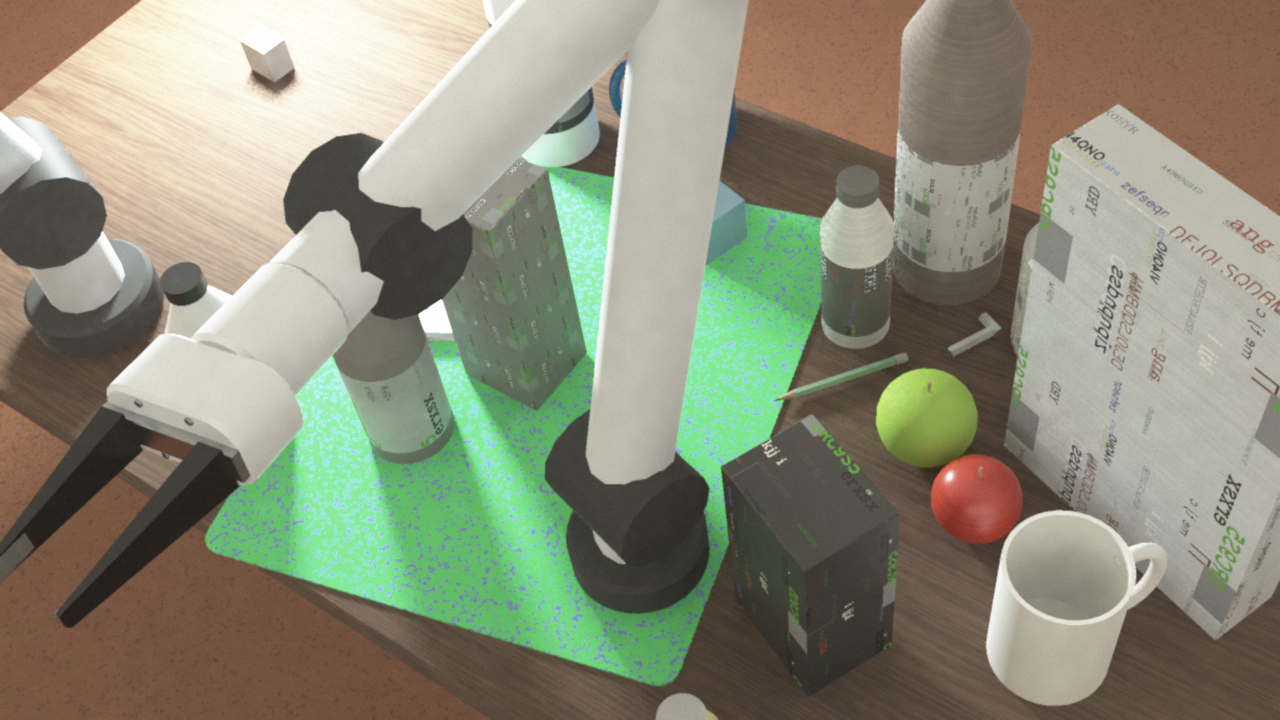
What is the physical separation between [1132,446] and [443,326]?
1.791 ft

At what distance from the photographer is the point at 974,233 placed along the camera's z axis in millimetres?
1111

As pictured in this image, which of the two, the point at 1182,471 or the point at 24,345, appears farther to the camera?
the point at 24,345

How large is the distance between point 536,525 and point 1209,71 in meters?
1.537

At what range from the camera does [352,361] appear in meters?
1.038

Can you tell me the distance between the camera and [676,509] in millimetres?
967

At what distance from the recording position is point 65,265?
46.40 inches

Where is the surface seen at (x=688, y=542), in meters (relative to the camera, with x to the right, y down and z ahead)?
(0.034, 0.126, 1.024)

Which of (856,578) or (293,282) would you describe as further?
(856,578)

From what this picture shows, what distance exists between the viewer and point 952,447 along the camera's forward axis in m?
1.045

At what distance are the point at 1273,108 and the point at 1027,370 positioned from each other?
135.1 centimetres

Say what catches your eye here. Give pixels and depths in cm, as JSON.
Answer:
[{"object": "hex key", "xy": [976, 337], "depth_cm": 114.3}, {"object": "box", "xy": [1157, 362], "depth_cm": 87.1}]

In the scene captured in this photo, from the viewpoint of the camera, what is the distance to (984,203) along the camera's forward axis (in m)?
1.088

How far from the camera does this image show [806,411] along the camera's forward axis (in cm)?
112.7

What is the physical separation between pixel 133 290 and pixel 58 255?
0.088m

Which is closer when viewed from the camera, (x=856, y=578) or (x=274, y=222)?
(x=856, y=578)

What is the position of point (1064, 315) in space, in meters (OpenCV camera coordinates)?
(0.267, -0.028, 0.930)

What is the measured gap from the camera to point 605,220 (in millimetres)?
1269
